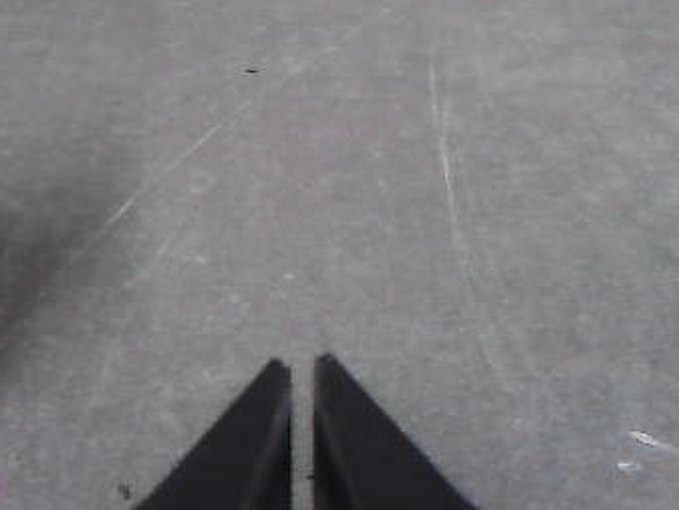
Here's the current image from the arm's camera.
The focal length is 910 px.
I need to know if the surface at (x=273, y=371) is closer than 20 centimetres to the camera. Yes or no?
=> yes
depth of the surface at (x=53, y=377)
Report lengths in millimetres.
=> approximately 275 millimetres
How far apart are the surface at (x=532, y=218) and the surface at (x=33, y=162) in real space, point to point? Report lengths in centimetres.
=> approximately 20.3 centimetres
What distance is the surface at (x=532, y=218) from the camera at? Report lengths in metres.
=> approximately 0.371 metres
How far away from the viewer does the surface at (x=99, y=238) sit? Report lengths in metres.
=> approximately 0.327 metres
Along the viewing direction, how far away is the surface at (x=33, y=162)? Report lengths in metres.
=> approximately 0.359 metres
